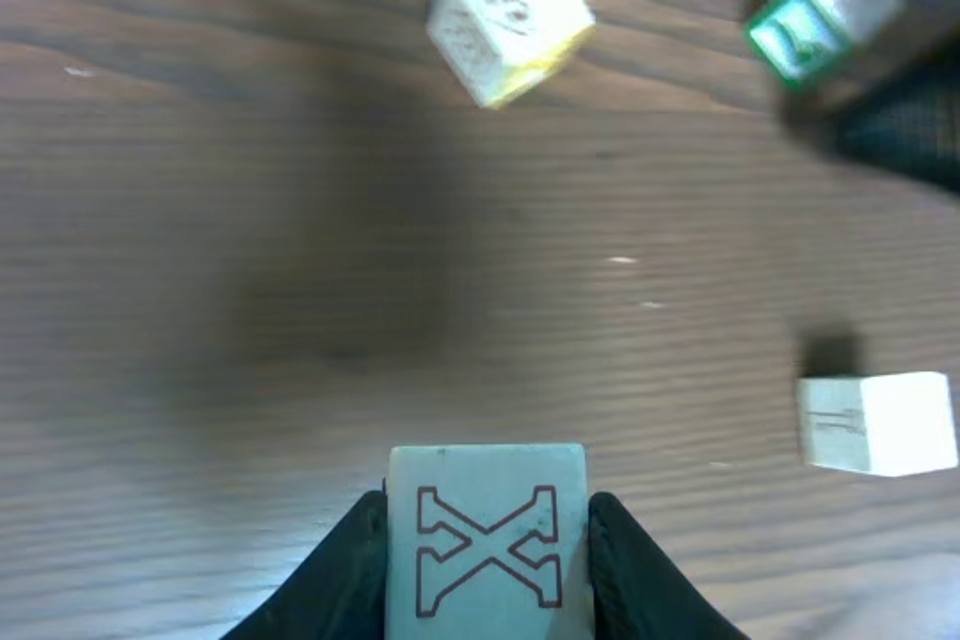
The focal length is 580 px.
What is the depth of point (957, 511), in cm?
22.0
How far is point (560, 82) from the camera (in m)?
0.192
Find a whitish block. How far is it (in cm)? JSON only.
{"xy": [488, 504], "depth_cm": 8.5}
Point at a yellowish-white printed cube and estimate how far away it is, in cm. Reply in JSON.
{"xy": [507, 41], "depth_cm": 15.6}
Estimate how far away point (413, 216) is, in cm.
17.4
